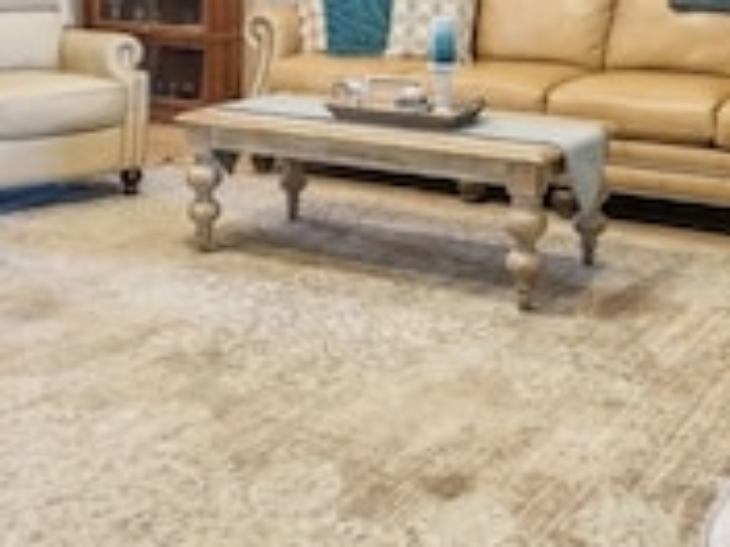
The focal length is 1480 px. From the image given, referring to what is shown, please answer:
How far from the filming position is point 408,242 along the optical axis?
192 inches

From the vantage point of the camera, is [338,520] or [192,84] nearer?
[338,520]

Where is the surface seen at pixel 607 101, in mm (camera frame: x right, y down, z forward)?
(875, -621, 5266)

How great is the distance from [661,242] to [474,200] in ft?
2.87

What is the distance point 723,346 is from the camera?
3764 millimetres

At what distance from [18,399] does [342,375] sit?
29.0 inches

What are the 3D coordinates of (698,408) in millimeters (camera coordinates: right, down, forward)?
(740, 296, 3282)

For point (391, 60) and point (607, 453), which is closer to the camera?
point (607, 453)

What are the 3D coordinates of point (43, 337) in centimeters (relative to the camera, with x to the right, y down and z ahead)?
(-82, 16, 379)

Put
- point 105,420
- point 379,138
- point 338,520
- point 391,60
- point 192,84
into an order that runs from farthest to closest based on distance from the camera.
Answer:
point 192,84 → point 391,60 → point 379,138 → point 105,420 → point 338,520

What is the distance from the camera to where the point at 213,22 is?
290 inches

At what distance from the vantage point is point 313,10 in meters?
6.13

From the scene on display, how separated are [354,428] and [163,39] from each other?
4.83m

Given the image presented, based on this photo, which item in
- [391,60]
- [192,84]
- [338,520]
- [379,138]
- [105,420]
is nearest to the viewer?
[338,520]

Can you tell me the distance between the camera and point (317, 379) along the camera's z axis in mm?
3466

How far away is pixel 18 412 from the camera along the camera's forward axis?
3231 millimetres

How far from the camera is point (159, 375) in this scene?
3.49 m

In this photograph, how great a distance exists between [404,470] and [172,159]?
3.85 metres

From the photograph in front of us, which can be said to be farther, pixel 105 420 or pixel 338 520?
pixel 105 420

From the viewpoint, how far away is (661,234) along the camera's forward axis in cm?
513

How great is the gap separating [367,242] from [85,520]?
2.34 metres

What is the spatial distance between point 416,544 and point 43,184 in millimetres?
3435

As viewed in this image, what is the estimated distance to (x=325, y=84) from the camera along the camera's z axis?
19.1 ft
